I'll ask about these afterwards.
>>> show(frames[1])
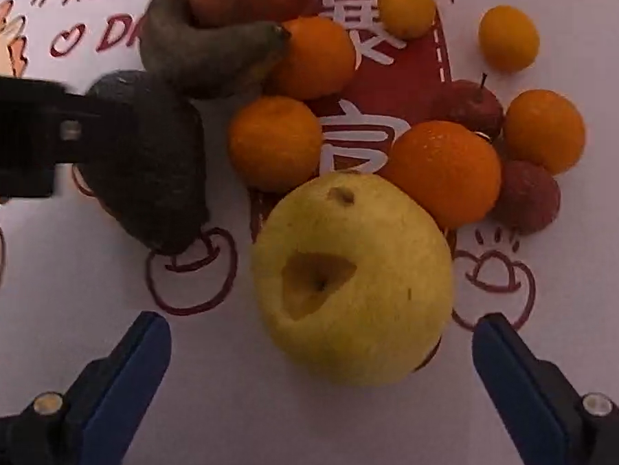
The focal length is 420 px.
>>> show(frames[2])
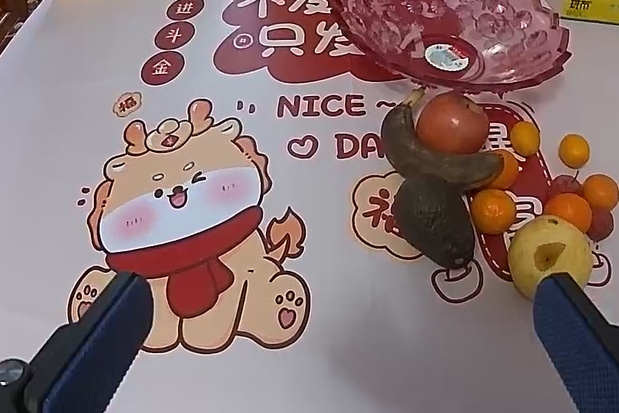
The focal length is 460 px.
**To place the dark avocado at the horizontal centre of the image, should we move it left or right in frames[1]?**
right

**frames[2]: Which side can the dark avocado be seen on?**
right

